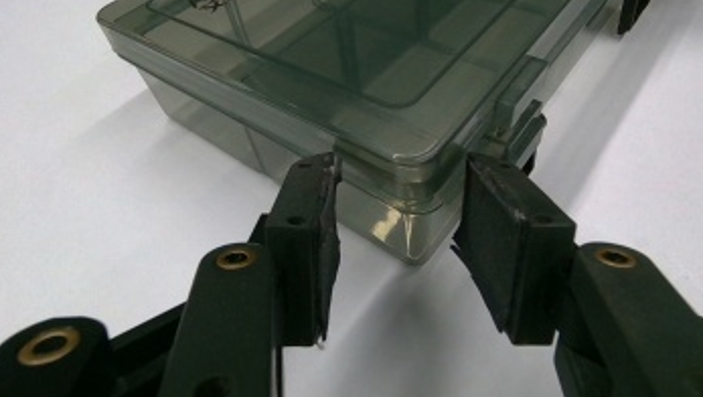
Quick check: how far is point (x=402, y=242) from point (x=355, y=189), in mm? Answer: 20 millimetres
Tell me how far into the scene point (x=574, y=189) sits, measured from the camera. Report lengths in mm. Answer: 140 millimetres
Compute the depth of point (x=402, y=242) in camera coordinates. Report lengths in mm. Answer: 113 millimetres
